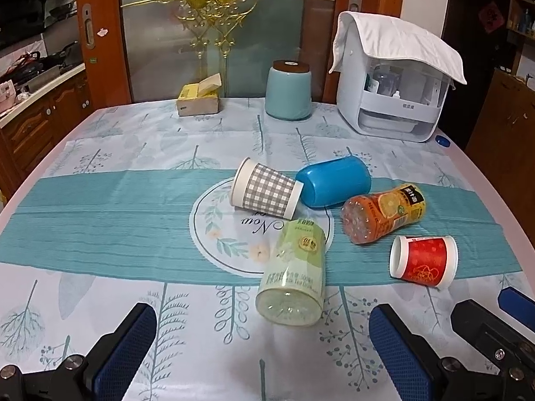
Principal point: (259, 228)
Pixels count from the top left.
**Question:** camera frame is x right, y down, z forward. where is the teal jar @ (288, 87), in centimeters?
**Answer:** (6.6, -32.8, 54.0)

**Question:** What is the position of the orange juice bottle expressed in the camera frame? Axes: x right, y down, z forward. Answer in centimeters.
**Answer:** (13.4, -1.9, 31.0)

